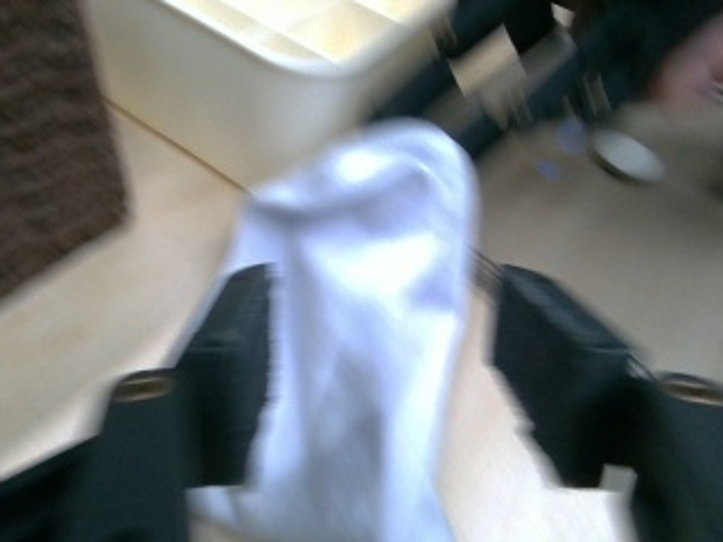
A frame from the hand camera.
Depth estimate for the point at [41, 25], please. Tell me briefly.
The camera sees the point at [41, 25] at a depth of 5.0 in.
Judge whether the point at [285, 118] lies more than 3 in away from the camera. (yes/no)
Yes.
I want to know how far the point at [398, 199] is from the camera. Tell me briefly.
The point at [398, 199] has a depth from the camera of 6.1 in.
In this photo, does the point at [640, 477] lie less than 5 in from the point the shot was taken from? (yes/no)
Yes.
